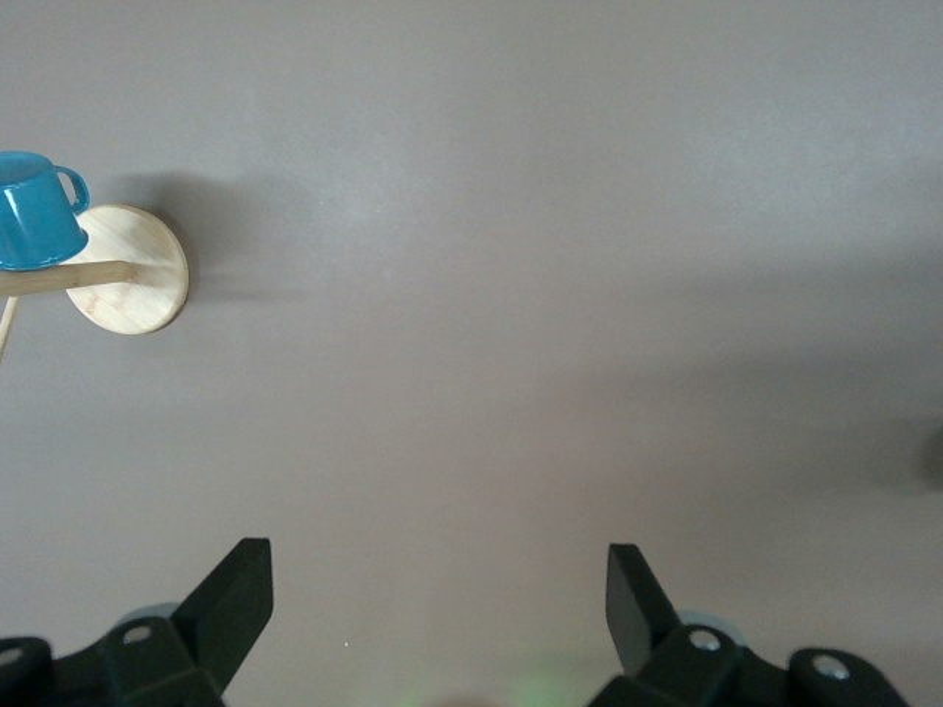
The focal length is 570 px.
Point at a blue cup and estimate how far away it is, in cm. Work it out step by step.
Position in the image: (40, 234)
Edge pixels: (44, 158), (44, 267)
Size in pixels = 267 - 158 = 109 px
True size ≈ 8.4 cm
Depth = focal length · true size / size in pixels = 570 · 8.4 / 109 = 43.9 cm
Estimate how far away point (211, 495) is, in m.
0.635
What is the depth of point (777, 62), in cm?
50.6
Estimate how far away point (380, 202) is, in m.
0.554
